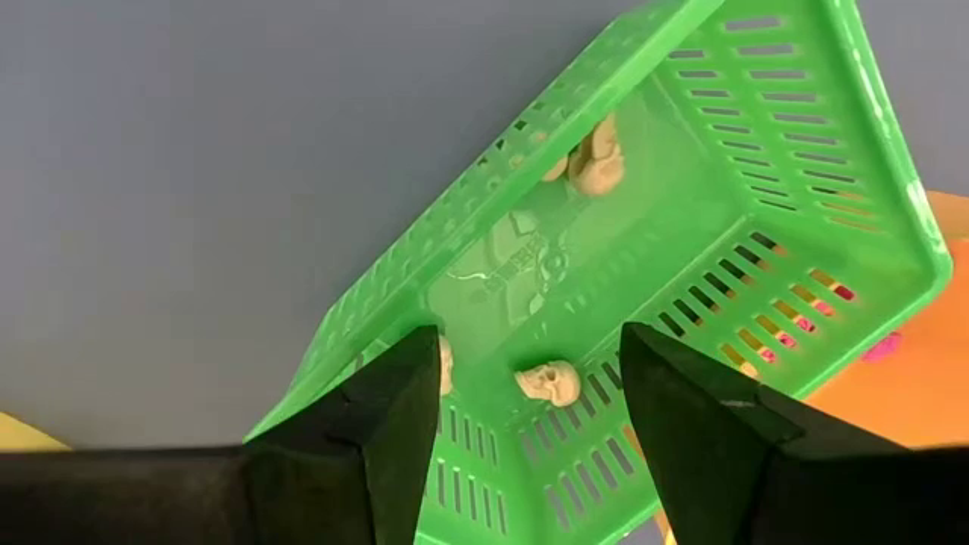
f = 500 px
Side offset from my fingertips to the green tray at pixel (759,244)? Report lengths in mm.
Right: 83 millimetres.

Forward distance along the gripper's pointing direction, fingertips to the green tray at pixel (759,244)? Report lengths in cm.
About 6.3 centimetres.

